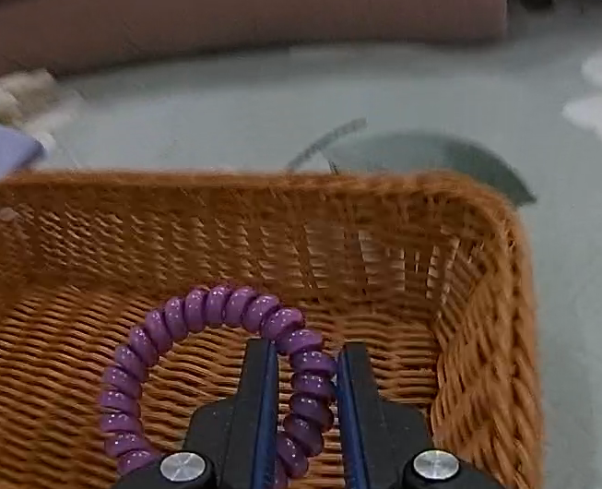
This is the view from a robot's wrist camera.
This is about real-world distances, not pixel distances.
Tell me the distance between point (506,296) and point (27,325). About 24.1cm apart.
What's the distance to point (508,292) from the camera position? About 18.3cm.
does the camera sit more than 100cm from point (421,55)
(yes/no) no
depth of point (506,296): Around 18.1cm.
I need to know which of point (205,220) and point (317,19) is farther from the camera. I think point (317,19).
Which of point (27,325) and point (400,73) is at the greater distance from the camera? It's point (400,73).
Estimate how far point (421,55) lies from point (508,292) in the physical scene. Looks like 35.8cm.
